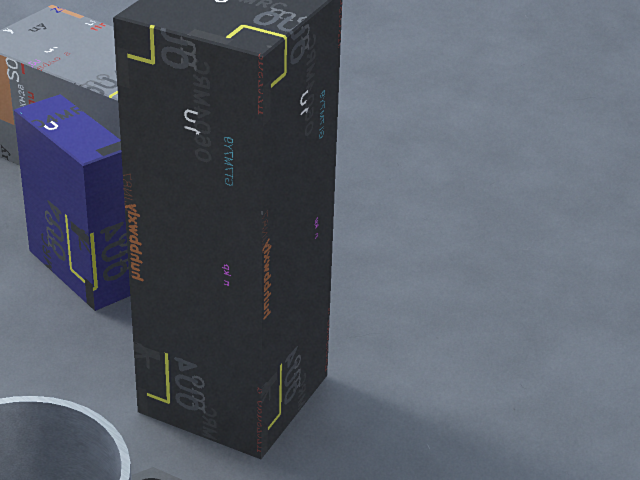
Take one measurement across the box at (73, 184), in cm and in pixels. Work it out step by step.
Real span ≈ 10.5 cm
Opposite edges: (64, 97), (86, 302)
Span in pixels = sqrt((86 - 64)^2 + (302 - 97)^2) = 206 px
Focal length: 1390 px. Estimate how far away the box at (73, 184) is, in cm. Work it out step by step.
Depth = focal length * real span / span in pixels = 1390 * 10.5 / 206 = 70.8 cm
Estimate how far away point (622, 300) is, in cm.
72.5
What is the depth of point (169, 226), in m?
0.571
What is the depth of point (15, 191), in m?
0.793
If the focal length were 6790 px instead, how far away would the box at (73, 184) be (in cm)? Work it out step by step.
Depth = focal length * real span / span in pixels = 6790 * 10.5 / 206 = 346.1 cm
